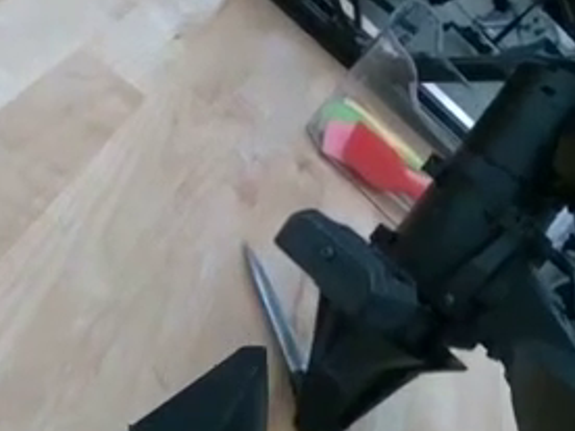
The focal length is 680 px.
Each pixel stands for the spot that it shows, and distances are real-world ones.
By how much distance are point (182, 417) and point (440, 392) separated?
0.39 m

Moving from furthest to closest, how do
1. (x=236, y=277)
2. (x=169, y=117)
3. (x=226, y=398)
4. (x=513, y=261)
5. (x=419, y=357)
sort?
(x=169, y=117) → (x=236, y=277) → (x=419, y=357) → (x=513, y=261) → (x=226, y=398)

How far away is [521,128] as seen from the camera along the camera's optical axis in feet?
0.92

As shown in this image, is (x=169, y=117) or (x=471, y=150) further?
(x=169, y=117)

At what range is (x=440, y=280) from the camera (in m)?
0.29

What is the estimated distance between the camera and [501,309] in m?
0.27

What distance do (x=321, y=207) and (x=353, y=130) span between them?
0.09 metres

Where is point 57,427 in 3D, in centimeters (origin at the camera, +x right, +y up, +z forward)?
(-8.7, -8.1, 25.6)

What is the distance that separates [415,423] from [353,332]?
12.7 cm

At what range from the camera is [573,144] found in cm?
26.9

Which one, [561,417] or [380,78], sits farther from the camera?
[380,78]

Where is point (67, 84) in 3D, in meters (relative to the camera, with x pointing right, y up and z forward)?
(-0.122, 0.073, 0.387)

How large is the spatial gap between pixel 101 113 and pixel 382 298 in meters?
0.20

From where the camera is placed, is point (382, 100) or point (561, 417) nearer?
point (561, 417)

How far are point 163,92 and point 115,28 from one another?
55 mm

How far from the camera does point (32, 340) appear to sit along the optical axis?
0.893 feet

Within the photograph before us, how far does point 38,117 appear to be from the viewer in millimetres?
355

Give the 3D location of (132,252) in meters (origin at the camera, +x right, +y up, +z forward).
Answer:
(-0.076, -0.019, 0.339)

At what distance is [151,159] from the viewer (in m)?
0.39

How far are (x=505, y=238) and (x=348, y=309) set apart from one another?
0.07 meters

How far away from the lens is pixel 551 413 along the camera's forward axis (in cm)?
8.7

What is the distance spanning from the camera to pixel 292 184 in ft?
1.57

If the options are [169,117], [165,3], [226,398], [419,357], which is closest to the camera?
[226,398]
